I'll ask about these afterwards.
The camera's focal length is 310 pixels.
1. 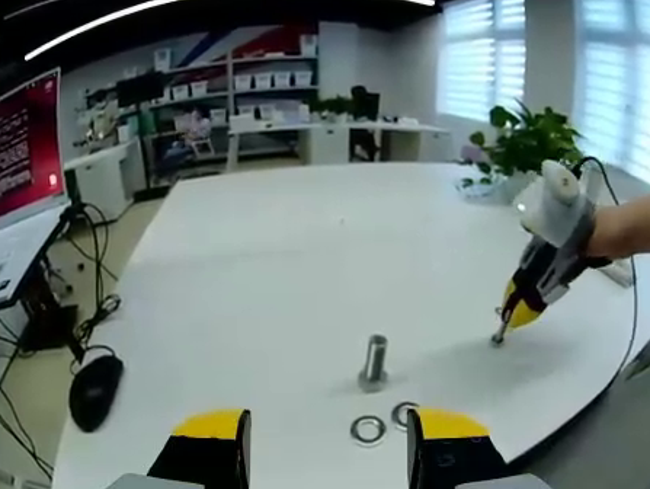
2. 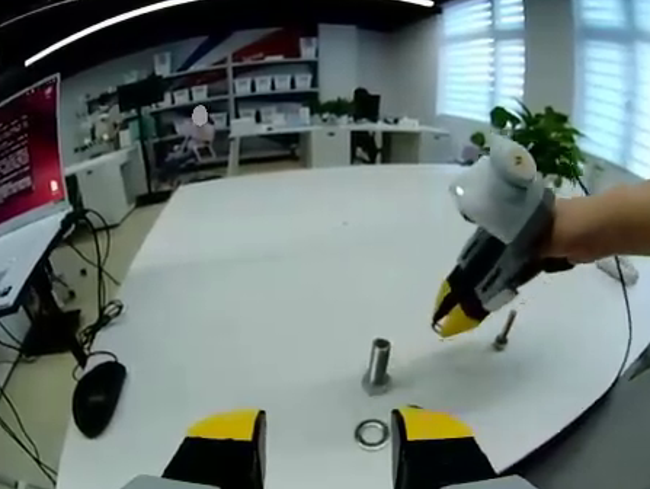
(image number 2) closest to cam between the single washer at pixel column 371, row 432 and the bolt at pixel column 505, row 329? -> the single washer
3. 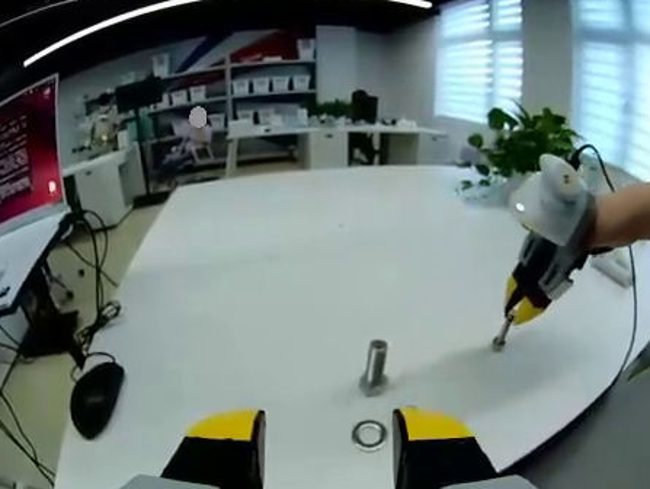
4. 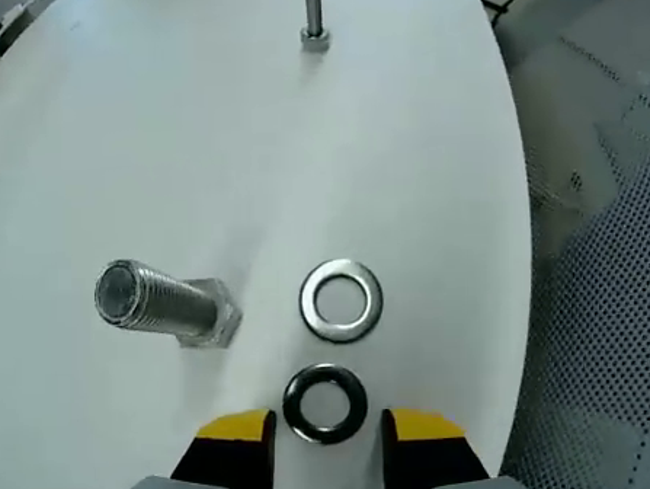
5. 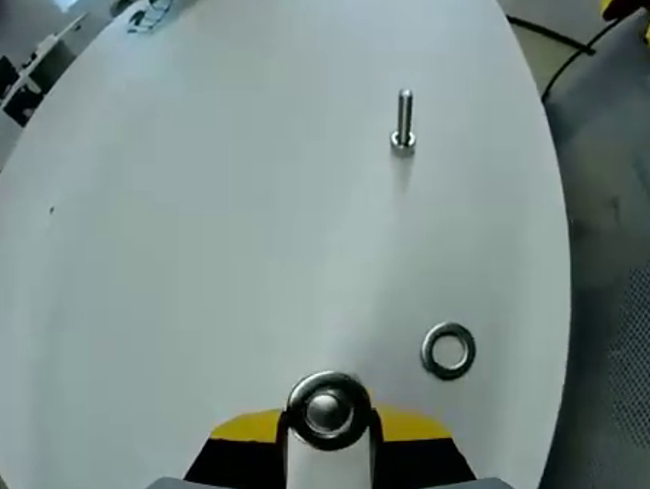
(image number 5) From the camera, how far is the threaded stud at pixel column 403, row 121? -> 0.7 feet
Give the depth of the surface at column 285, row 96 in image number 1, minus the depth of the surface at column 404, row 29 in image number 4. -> 16.0 feet
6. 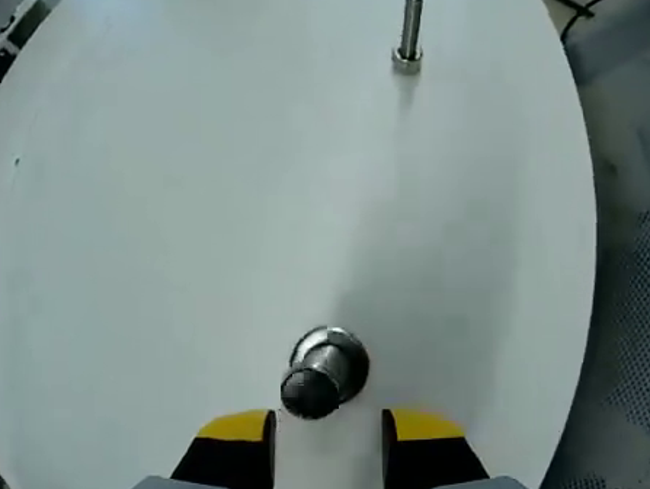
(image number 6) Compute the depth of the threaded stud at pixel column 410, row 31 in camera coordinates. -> 0.5 feet
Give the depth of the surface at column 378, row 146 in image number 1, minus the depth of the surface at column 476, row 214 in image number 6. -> 13.3 feet
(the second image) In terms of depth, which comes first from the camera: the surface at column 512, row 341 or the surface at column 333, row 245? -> the surface at column 512, row 341
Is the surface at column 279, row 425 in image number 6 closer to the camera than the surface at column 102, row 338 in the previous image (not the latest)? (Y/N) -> Y
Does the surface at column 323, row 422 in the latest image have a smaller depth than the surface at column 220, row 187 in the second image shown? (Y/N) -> Y
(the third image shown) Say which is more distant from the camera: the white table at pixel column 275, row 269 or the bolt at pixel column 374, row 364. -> the white table
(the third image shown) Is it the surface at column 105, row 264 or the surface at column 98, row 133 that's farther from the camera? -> the surface at column 98, row 133
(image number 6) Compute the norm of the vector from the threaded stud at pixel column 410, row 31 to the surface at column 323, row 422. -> 0.8 feet
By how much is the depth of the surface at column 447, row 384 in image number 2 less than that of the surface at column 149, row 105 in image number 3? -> 9.6 feet
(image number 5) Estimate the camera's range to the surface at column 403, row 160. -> 0.8 feet
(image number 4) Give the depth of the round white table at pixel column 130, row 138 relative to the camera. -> 0.6 feet
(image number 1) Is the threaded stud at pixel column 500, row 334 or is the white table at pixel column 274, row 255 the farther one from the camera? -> the white table
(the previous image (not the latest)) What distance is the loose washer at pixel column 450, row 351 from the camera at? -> 0.6 feet
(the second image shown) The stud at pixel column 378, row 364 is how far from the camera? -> 1.0 feet
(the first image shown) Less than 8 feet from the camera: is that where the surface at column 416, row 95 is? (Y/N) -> N
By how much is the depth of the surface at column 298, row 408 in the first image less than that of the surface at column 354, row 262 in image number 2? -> 0.9 feet
